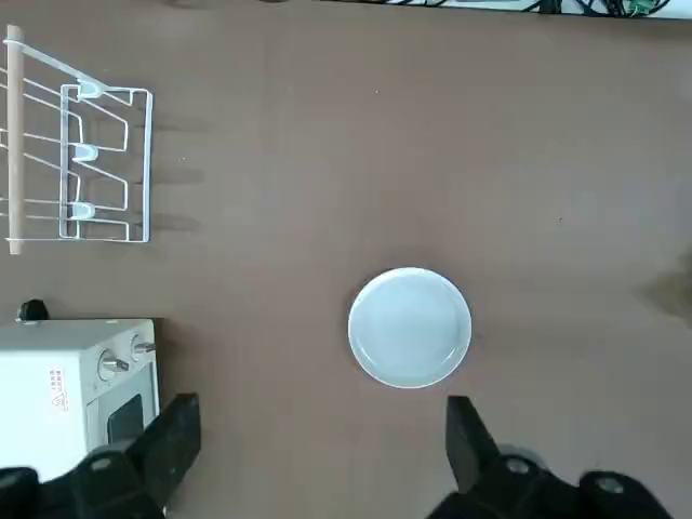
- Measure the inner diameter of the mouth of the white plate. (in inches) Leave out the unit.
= 6.7
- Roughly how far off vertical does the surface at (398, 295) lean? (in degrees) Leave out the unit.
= 87
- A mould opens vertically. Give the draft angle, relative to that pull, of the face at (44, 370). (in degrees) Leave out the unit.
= 90
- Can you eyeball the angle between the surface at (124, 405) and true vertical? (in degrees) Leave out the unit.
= 4
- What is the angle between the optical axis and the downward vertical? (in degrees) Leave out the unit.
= 4
